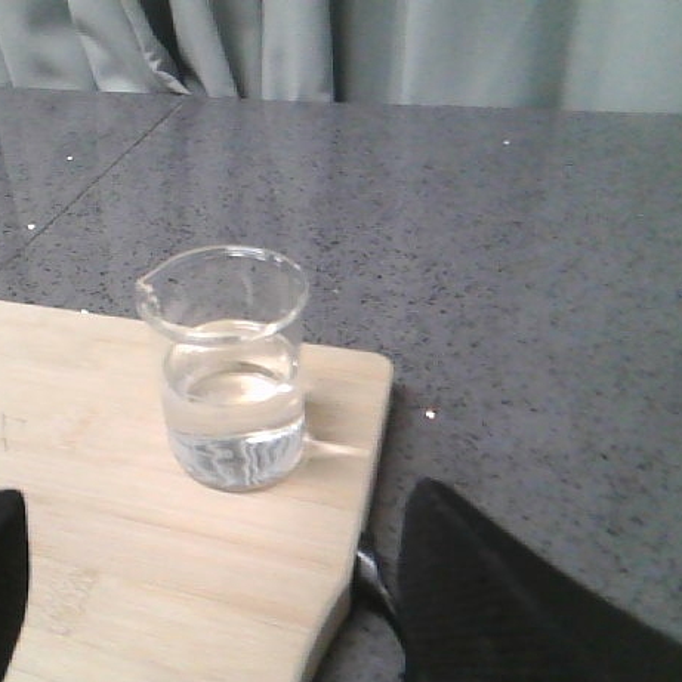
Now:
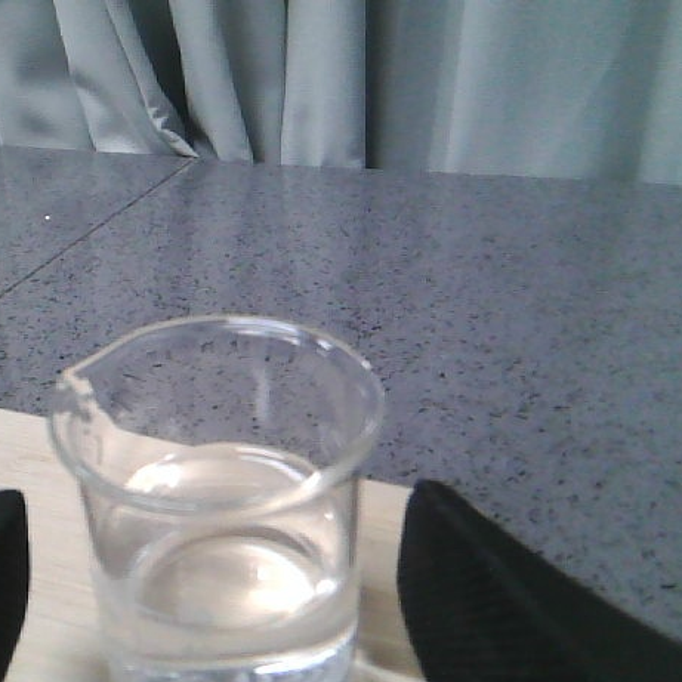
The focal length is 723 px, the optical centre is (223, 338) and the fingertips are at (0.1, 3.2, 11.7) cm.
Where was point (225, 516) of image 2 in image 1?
[231, 347]
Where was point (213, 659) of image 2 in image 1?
[226, 434]
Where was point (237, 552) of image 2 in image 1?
[235, 378]
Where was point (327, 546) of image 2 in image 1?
[284, 371]
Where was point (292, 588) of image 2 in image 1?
[265, 390]
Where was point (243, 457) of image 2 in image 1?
[237, 327]
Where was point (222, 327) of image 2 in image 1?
[223, 252]
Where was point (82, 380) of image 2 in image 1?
[147, 285]
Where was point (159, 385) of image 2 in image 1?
[187, 289]
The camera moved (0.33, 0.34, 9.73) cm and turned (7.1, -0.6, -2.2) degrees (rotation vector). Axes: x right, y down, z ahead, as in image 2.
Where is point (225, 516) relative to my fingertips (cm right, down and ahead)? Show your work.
Match in image 1: (231, 347)
Lens distortion: small
With the camera's turn undone = (231, 347) rotated by (-7.1, 0.6, 2.2) degrees = (237, 438)
Disparity in y = 438 - 516 = -78 px
Pixels from centre = 438 - 338 = 100 px
Depth = (focal length * move down - pixels from centre * move ahead) / disparity = (723 * 0.34 - 100 * 9.73) / (-78) = (245.82 - 973) / (-78) = -727.18 / (-78) = 9.3 cm
Right of the camera = (x - centre x) * depth / focal length = (225 - 223) * 9.3 / 723 = 0.0 cm
Down from the camera = (y - centre y) * depth / focal length = (516 - 338) * 9.3 / 723 = 2.3 cm
Offset = (right, down, depth) - fingertips = (0.0, 2.3, 9.3) - (0.1, 3.2, 11.7) = (-0.1, -0.9, -2.4) cm
Between the fingers? maybe
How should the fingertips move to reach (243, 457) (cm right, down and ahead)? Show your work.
Match in image 1: (237, 327)
Lens distortion: small
With the camera's turn undone = (237, 327) rotated by (-7.1, 0.6, 2.2) degrees = (243, 418)
Disparity in y = 418 - 457 = -39 px
Pixels from centre = 418 - 338 = 80 px
Depth = (focal length * move down - pixels from centre * move ahead) / disparity = (723 * 0.34 - 80 * 9.73) / (-39) = (245.82 - 778.4) / (-39) = -532.58 / (-39) = 13.7 cm
Right of the camera = (x - centre x) * depth / focal length = (243 - 223) * 13.7 / 723 = 0.4 cm
Down from the camera = (y - centre y) * depth / focal length = (457 - 338) * 13.7 / 723 = 2.3 cm
Offset = (right, down, depth) - fingertips = (0.4, 2.3, 13.7) - (0.1, 3.2, 11.7) = (0.3, -0.9, 2.0) cm
Between the fingers? no
